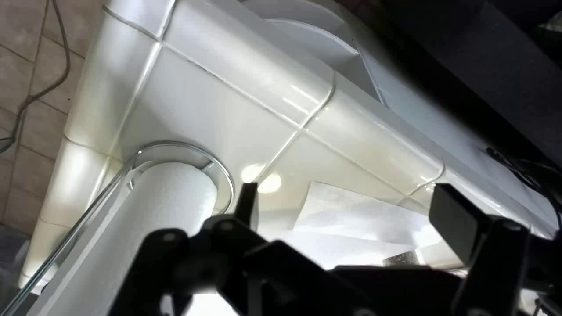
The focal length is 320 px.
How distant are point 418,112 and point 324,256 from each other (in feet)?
0.937

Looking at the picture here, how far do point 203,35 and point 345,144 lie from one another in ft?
0.565

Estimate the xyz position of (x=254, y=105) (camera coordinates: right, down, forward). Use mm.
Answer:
(-28, -53, 315)

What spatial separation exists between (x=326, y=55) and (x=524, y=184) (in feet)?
1.517

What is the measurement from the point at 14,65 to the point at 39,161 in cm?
48.2

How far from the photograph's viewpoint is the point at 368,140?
33.2 cm

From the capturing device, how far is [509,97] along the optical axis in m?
0.651

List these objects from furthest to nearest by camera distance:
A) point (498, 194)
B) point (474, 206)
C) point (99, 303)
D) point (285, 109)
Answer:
point (498, 194) → point (285, 109) → point (99, 303) → point (474, 206)

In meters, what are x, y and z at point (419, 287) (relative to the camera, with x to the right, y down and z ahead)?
(0.037, 0.035, 0.087)

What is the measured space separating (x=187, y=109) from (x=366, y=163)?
0.196m

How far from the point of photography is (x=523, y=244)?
0.332 ft

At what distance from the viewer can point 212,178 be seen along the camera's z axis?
0.369m

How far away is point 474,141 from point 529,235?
611 millimetres

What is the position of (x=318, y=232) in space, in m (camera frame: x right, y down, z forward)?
(0.044, 0.093, 0.408)

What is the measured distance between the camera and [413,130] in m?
0.354

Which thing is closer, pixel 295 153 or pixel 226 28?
pixel 226 28

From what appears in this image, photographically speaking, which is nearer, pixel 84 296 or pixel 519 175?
pixel 84 296

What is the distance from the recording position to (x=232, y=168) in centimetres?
36.5

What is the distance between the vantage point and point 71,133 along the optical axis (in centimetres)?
34.3

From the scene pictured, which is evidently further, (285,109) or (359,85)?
(359,85)

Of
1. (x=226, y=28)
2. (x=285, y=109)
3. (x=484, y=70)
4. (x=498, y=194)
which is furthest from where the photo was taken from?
(x=484, y=70)

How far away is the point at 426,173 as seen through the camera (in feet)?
1.163

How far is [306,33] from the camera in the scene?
574 millimetres
